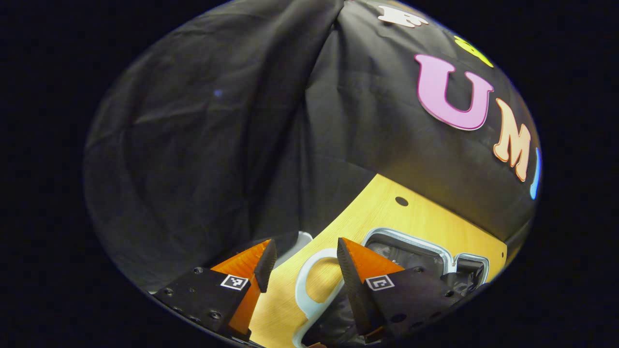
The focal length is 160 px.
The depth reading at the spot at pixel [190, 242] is 35cm.
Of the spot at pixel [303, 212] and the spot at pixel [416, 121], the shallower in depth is the spot at pixel [416, 121].
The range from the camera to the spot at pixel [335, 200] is 74cm.
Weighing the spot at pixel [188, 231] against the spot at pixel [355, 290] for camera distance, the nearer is the spot at pixel [355, 290].
